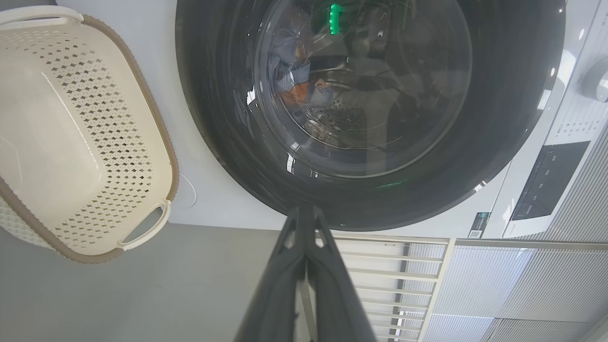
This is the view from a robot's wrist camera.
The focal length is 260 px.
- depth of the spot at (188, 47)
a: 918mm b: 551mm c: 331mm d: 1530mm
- c
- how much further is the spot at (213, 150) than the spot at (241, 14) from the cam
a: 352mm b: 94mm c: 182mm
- b
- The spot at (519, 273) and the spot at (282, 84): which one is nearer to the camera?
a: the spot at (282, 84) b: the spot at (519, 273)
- a
